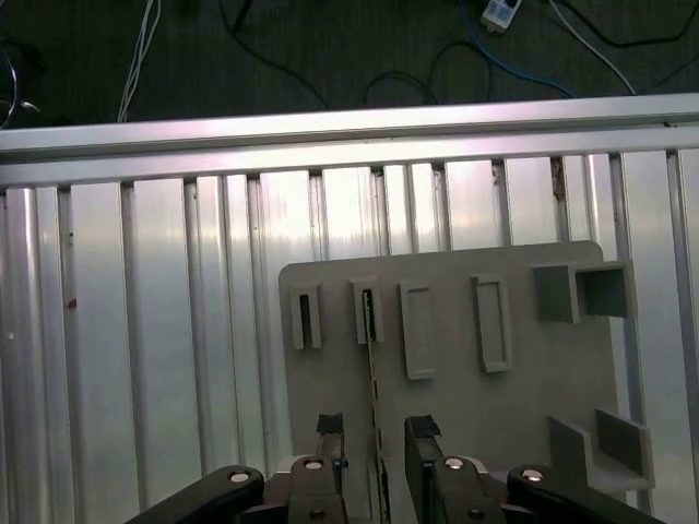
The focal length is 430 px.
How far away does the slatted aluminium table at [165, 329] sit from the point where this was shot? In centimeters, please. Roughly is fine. around 27 centimeters
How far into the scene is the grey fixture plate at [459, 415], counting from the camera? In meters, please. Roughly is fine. around 0.27 meters
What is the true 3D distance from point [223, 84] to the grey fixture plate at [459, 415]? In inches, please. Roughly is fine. around 44 inches
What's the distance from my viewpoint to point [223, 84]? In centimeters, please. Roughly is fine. around 113 centimeters
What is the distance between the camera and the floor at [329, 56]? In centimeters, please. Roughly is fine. around 114 centimeters
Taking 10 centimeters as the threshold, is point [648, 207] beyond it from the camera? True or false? true
